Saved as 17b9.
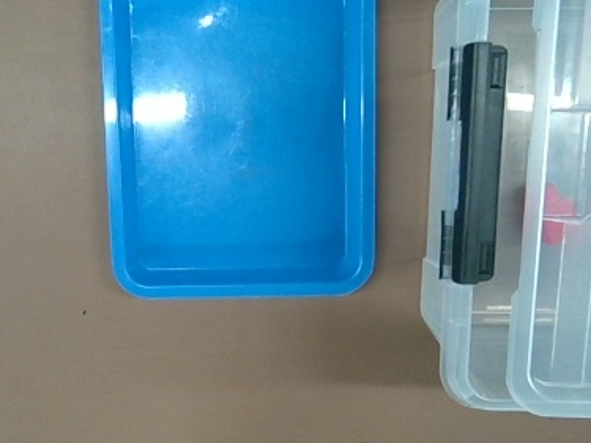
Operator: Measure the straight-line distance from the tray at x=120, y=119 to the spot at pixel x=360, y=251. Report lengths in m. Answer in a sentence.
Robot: The 3D distance between the tray at x=120, y=119 and the spot at pixel x=360, y=251 comes to 0.274 m.
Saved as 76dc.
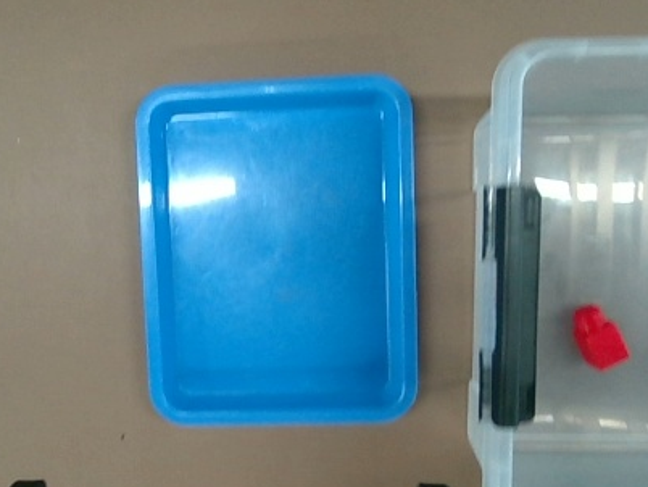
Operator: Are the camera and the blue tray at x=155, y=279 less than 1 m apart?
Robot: yes
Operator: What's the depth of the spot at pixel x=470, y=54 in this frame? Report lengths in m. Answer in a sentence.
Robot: The photo places the spot at pixel x=470, y=54 at a depth of 0.629 m.
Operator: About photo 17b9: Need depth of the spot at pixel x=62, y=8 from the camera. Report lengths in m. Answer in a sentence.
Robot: Measured from the camera, the spot at pixel x=62, y=8 is 0.600 m away.
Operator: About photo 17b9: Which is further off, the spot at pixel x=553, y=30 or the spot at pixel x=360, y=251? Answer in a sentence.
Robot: Of the spot at pixel x=553, y=30 and the spot at pixel x=360, y=251, the camera is farther from the spot at pixel x=360, y=251.
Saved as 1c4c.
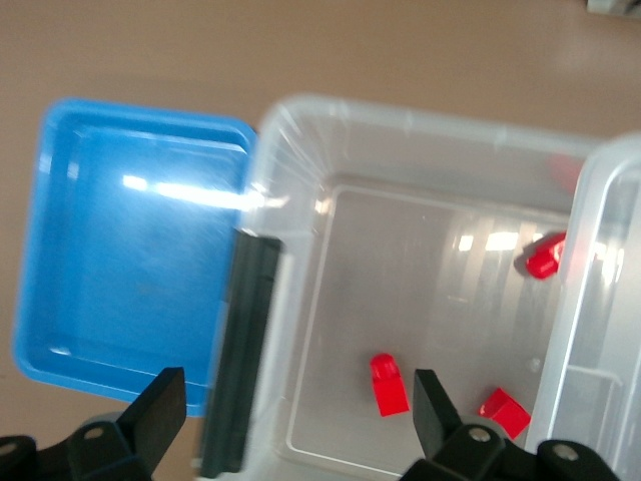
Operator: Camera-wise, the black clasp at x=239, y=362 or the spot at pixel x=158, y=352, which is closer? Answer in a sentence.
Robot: Between the black clasp at x=239, y=362 and the spot at pixel x=158, y=352, the one closer to the camera is the black clasp at x=239, y=362.
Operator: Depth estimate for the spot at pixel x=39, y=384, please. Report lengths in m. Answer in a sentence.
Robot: The estimated depth of the spot at pixel x=39, y=384 from the camera is 0.480 m.
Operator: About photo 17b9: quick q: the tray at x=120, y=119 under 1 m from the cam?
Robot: yes
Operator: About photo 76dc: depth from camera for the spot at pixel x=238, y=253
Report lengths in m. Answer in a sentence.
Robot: The photo places the spot at pixel x=238, y=253 at a depth of 0.628 m.
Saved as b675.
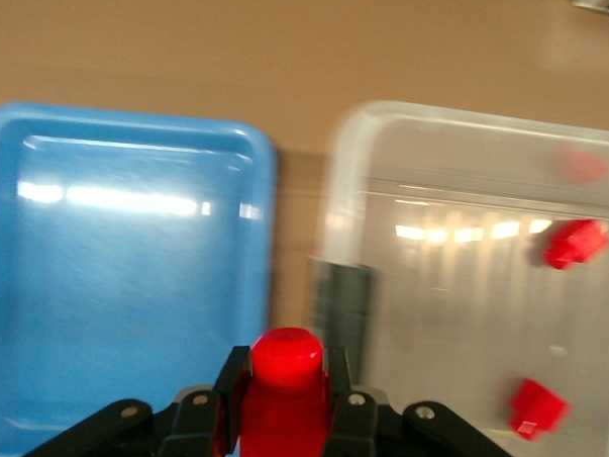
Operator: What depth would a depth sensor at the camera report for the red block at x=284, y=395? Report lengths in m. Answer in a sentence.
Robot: The photo places the red block at x=284, y=395 at a depth of 0.134 m.
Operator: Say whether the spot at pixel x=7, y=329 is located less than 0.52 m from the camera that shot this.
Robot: yes
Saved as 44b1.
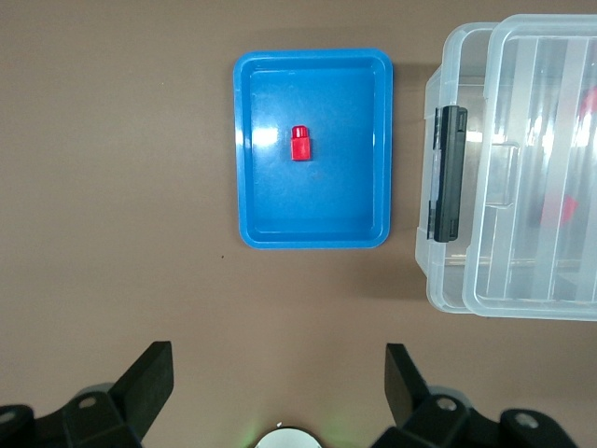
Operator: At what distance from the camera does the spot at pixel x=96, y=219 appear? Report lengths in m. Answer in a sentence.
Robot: The spot at pixel x=96, y=219 appears at a camera distance of 0.671 m.
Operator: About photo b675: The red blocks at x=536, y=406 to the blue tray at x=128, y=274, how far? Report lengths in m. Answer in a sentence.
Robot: A string stretched from the red blocks at x=536, y=406 to the blue tray at x=128, y=274 would measure 0.433 m.
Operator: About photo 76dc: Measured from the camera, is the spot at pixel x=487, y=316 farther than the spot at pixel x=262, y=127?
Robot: no
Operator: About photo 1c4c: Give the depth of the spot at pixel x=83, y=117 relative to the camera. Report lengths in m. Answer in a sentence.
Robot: The distance from the camera to the spot at pixel x=83, y=117 is 0.448 m.
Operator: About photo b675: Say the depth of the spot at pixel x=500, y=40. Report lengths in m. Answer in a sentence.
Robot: Relative to the camera, the spot at pixel x=500, y=40 sits at a depth of 0.417 m.
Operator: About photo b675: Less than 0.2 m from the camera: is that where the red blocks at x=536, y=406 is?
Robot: no
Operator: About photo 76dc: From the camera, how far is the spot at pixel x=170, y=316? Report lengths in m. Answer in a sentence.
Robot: The distance between the lens and the spot at pixel x=170, y=316 is 0.621 m.
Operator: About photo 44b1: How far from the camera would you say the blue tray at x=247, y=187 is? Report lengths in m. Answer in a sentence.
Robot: Relative to the camera, the blue tray at x=247, y=187 sits at a depth of 0.638 m.
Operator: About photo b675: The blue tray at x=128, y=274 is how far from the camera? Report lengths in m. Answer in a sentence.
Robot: The blue tray at x=128, y=274 appears at a camera distance of 0.385 m.
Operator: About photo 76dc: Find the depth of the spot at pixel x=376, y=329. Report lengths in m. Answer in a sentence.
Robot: The camera sees the spot at pixel x=376, y=329 at a depth of 0.634 m.
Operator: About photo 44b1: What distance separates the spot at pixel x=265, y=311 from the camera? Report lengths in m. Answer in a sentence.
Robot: From where the picture was taken, the spot at pixel x=265, y=311 is about 0.694 m away.
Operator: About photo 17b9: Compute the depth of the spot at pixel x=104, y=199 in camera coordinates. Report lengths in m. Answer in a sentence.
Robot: The scene depth at the spot at pixel x=104, y=199 is 0.623 m.
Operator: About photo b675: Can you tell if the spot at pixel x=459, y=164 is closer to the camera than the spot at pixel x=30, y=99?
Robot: yes
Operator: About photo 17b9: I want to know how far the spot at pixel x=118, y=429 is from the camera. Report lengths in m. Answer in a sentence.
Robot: The spot at pixel x=118, y=429 has a depth from the camera of 0.649 m.
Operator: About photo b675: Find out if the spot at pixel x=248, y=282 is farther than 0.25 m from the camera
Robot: yes
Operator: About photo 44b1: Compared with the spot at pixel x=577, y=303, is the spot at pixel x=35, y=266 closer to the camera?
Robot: no
